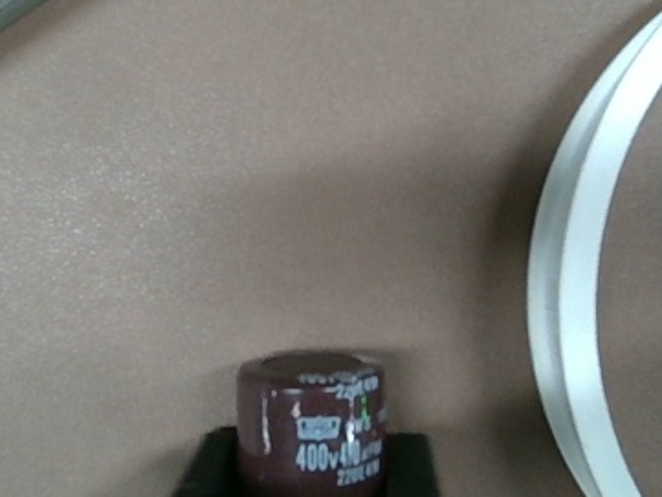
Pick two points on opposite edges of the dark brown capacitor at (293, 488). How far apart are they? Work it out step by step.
Real size: about 2.8 cm
Edges: (241, 489), (386, 487)
Size in the image = sqrt((386 - 241)^2 + (489 - 487)^2) = 145 px
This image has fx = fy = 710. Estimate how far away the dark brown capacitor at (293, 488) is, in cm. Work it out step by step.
Depth = focal length * real size / size in the image = 710 * 2.8 / 145 = 13.7 cm
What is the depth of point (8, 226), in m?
0.157
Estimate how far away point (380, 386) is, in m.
0.137
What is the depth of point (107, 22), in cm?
15.7
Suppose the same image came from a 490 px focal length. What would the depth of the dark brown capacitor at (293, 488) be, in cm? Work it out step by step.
Depth = focal length * real size / size in the image = 490 * 2.8 / 145 = 9.5 cm
